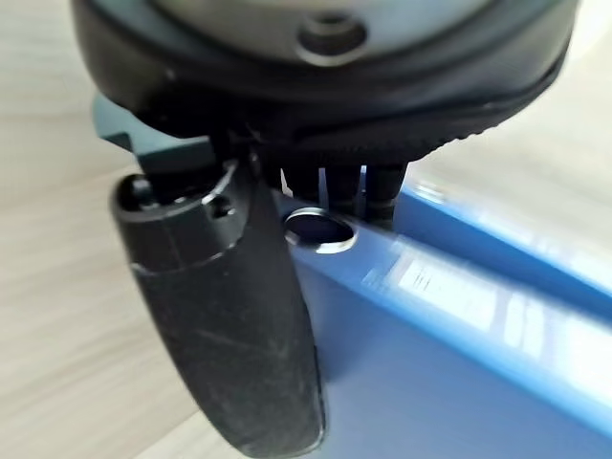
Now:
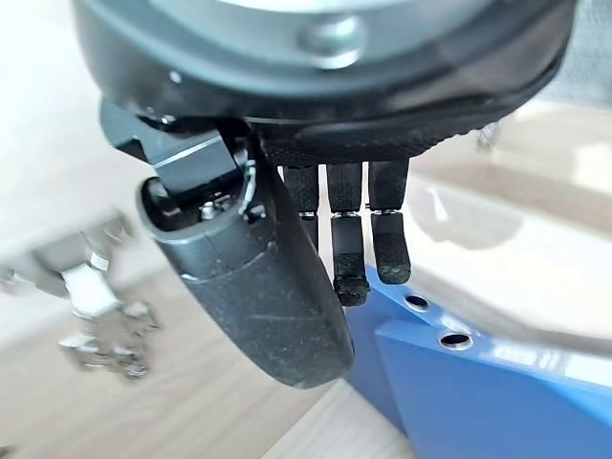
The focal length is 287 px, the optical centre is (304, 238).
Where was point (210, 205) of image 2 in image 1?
moved
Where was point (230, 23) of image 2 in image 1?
moved
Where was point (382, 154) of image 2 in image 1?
on the gripper
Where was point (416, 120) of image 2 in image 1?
on the gripper
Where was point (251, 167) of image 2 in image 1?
moved
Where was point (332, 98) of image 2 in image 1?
on the gripper
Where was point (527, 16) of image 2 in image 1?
on the gripper
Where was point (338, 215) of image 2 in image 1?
moved
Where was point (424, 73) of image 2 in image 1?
on the gripper
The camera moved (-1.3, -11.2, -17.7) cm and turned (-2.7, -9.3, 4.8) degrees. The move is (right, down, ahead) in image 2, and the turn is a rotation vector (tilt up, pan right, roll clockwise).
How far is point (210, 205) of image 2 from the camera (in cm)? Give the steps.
Same point in image 1: it moved, so can't triangulate
Estimated depth ≈ 5.8 cm
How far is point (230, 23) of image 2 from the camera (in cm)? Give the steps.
Same point in image 1: it moved, so can't triangulate
Estimated depth ≈ 4.1 cm
